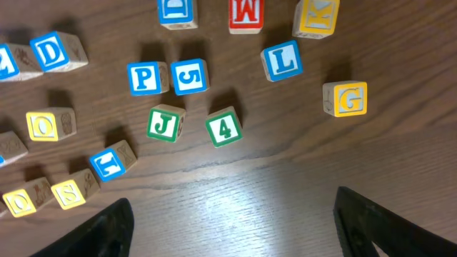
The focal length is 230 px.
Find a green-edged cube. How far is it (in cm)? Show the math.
Pixel: (167, 115)
Endpoints: (149, 119), (182, 126)
Size in pixels = √((182 - 149)² + (126 - 119)²) = 34 px
Physical size ≈ 3.3 cm
Distance from the camera = focal length · physical size / size in pixels = 230 · 3.3 / 34 = 22.3 cm
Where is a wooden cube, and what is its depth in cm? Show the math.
Pixel: (73, 190)
Endpoints: (69, 176), (83, 203)
Size in pixels = √((83 - 69)² + (203 - 176)²) = 30 px
Physical size ≈ 3.3 cm
Distance from the camera = focal length · physical size / size in pixels = 230 · 3.3 / 30 = 25.3 cm
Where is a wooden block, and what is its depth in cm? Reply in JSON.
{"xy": [51, 121], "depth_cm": 23.4}
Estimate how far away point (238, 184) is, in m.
0.273
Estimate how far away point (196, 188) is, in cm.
27.7
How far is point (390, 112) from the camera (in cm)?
24.5
